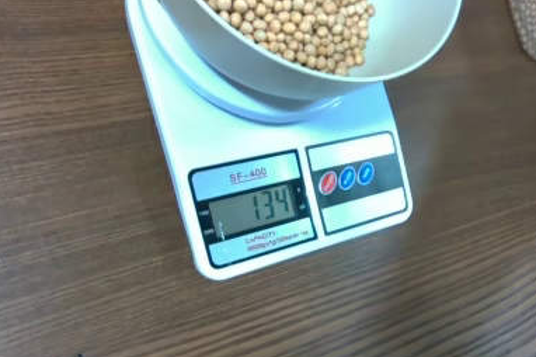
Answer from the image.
object length the grey display (centimeters):
4.8
width of the grey display in scene (centimeters):
2.0
the grey display camera range (centimeters):
26.2
the scale depth (from camera) (centimeters):
27.0
